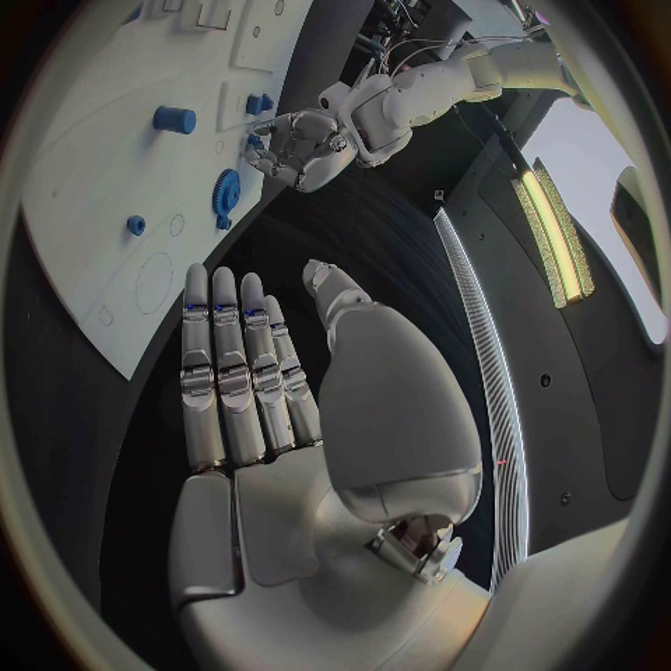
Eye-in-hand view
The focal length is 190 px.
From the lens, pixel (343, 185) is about 1.592 metres away.
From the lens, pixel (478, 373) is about 1.537 metres away.
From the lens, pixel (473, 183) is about 2.014 metres away.
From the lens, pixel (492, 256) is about 1.614 metres away.
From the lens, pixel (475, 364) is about 1.580 metres away.
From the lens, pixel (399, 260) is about 1.512 metres away.
